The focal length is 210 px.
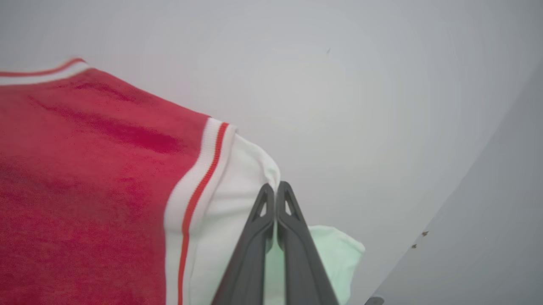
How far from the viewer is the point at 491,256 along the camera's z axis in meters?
0.434
